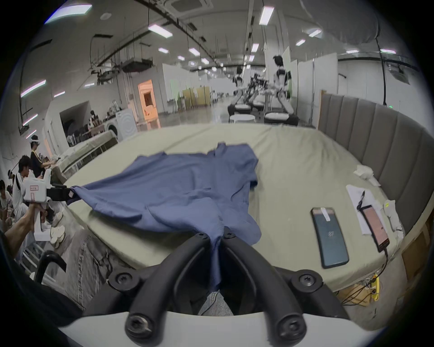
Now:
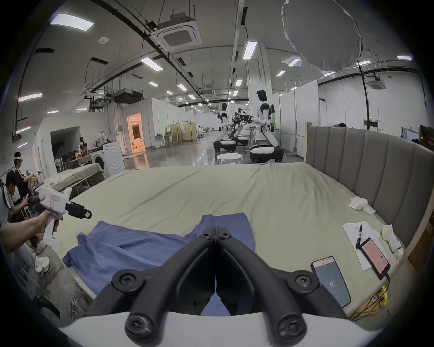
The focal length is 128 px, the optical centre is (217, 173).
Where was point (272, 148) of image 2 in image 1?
[287, 114]
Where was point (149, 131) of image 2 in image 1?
[161, 97]
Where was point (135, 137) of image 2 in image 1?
[147, 104]
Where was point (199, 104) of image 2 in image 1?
[213, 69]
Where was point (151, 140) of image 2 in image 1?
[164, 105]
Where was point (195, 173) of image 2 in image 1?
[207, 129]
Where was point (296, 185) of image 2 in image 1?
[304, 144]
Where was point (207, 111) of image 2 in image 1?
[222, 76]
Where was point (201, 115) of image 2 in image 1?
[215, 80]
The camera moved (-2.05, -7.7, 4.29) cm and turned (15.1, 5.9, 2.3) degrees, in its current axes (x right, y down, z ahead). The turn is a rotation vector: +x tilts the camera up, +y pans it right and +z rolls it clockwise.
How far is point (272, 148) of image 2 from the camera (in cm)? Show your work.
Same point in image 1: (287, 114)
Lens distortion: too large to triangulate
Estimated depth ~ 236.8 cm
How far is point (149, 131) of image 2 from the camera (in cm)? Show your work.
Same point in image 1: (161, 97)
Lens distortion: too large to triangulate
Estimated depth ~ 630.9 cm
